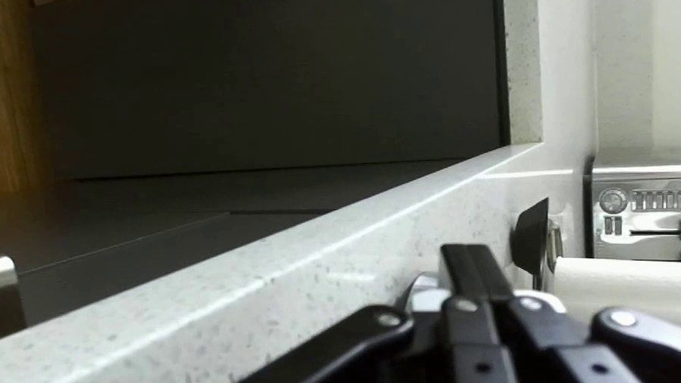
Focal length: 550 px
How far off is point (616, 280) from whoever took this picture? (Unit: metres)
0.500 metres
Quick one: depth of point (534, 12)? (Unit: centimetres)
55.5 centimetres
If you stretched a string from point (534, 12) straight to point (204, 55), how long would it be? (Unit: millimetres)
439 millimetres
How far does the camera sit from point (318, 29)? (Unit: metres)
0.681 metres
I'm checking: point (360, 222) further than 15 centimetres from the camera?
yes
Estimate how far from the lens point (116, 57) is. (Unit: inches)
34.1 inches
